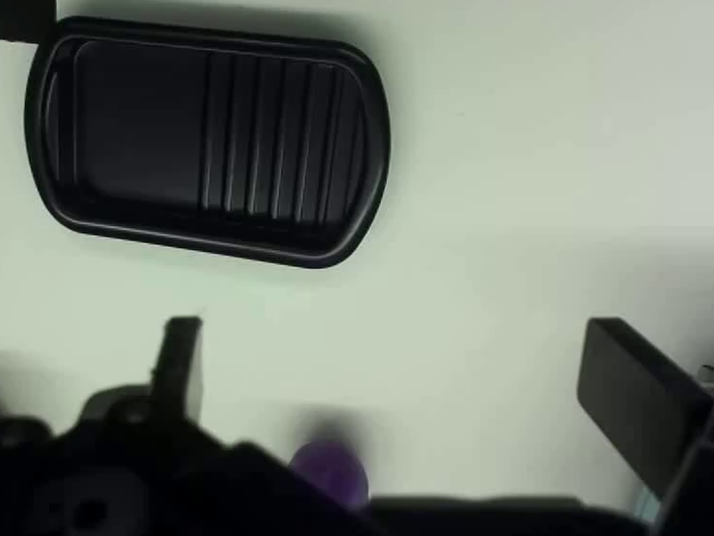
Prompt: How wide is the black rectangular tray seen at (208, 132) from the gripper's point of view?
[A] 506 mm [B] 925 mm [C] 277 mm [D] 151 mm
Response: [D] 151 mm

Prompt: How long is the black rectangular tray seen at (208, 132), measured along its longest visible side?
[A] 162 mm [B] 403 mm [C] 255 mm [D] 636 mm
Response: [C] 255 mm

